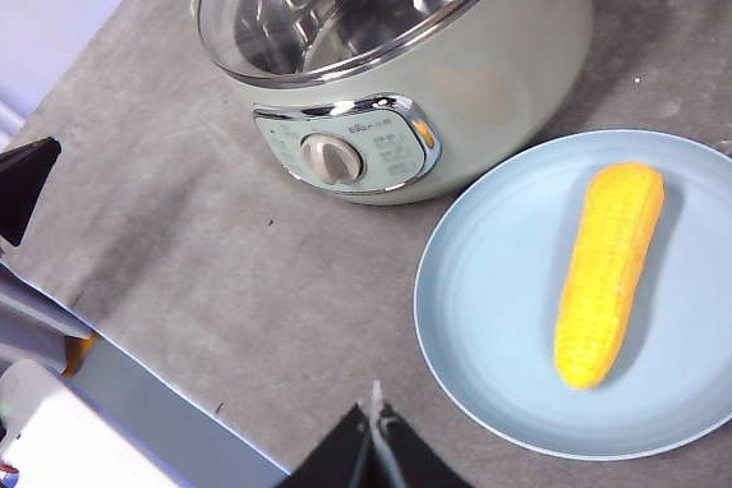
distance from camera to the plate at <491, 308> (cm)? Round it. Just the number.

36

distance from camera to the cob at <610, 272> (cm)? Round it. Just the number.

30

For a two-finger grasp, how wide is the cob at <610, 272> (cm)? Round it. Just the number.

3

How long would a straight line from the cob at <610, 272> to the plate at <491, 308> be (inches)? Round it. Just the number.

3

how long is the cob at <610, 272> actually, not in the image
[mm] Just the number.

130

